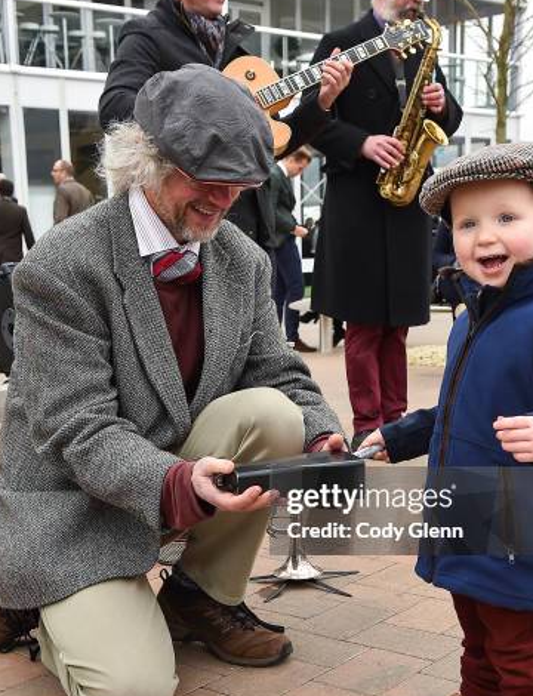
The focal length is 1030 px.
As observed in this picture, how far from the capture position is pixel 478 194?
2168mm

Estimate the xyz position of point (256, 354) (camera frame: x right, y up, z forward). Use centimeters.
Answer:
(-3, -2, 292)

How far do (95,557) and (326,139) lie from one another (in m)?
2.65

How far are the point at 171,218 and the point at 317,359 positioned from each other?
22.8ft

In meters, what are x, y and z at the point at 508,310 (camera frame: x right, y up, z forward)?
(0.51, 0.08, 2.17)

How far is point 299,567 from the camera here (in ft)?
11.4

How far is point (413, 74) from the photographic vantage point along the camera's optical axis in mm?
4830

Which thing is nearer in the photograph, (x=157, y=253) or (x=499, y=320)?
(x=499, y=320)

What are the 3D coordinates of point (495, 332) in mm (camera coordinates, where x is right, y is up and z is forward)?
(483, 33, 2166)

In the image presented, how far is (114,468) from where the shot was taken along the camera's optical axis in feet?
7.80

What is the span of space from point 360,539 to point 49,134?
55.5 ft

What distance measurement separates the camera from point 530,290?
84.4 inches

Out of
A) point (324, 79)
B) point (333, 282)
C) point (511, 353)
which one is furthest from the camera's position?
point (333, 282)

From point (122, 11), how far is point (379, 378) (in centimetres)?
1510

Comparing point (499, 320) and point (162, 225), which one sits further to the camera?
point (162, 225)

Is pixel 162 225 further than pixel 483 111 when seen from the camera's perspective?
No

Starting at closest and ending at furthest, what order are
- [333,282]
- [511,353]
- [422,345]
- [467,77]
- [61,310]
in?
[511,353]
[61,310]
[333,282]
[422,345]
[467,77]

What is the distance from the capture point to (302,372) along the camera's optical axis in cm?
298

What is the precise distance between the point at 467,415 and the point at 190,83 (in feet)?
3.28

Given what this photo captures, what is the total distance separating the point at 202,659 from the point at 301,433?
75 centimetres

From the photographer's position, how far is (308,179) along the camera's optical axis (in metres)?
21.4

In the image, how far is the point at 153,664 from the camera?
97.4 inches

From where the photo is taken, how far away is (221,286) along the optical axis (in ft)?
8.97
